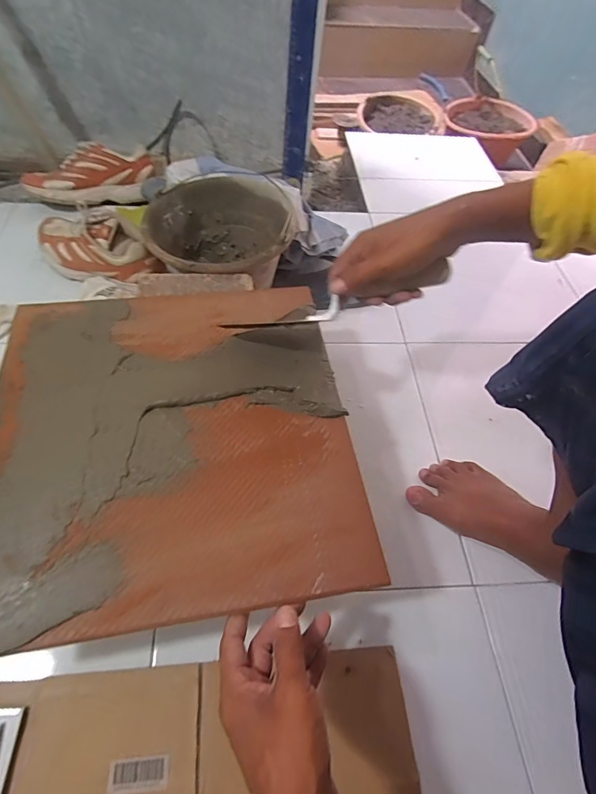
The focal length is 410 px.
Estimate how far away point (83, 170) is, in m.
0.837
